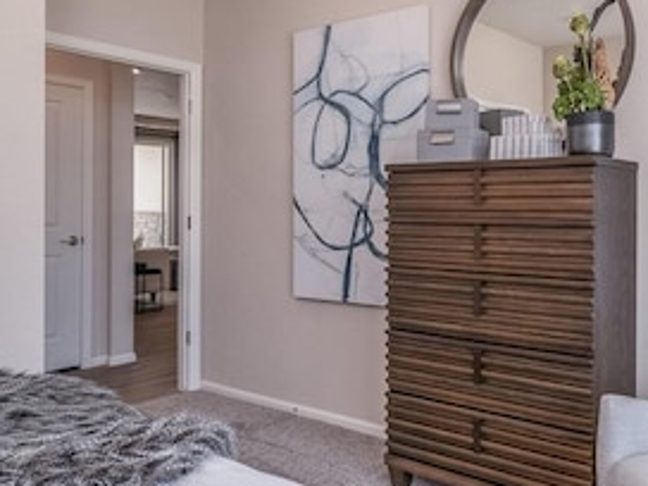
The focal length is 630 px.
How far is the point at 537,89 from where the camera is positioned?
2607mm

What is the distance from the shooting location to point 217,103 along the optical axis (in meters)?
4.12

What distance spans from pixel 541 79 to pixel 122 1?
8.19 feet

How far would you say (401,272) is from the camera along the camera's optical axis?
265cm

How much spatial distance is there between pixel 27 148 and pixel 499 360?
208cm

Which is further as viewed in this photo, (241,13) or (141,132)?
(141,132)

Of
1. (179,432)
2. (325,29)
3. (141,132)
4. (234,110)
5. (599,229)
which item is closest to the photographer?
(179,432)

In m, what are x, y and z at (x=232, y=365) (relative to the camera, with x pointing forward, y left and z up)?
(4.11, 0.51, -0.73)

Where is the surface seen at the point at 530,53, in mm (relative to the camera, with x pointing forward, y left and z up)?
(2623, -917, 839)

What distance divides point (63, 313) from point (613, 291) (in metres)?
4.00

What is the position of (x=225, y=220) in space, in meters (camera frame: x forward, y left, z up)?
(4.12, 0.57, 0.16)

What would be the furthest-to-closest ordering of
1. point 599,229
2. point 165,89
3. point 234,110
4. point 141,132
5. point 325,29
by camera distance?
point 141,132 > point 165,89 > point 234,110 > point 325,29 > point 599,229

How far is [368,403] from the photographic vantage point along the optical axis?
3334mm

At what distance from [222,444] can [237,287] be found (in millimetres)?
2800

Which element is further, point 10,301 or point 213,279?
point 213,279

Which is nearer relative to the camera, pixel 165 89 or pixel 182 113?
pixel 182 113

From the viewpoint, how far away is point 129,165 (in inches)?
200

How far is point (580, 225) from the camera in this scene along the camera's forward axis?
2029mm

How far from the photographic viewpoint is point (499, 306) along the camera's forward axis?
7.50 ft

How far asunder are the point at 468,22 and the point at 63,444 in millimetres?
2335

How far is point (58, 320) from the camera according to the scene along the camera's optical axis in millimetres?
4928

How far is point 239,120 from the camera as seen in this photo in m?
3.99

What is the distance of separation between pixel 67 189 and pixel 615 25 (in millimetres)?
3957
